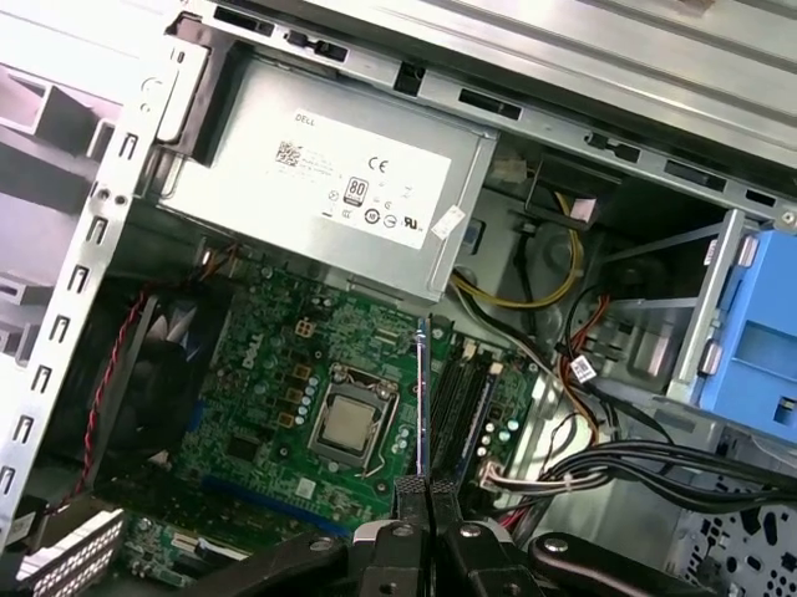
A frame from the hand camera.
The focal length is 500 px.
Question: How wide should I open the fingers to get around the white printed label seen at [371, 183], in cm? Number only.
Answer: 4.2

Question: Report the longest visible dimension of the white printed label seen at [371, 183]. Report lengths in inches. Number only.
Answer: 3.0

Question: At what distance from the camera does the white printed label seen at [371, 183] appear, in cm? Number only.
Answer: 21.8

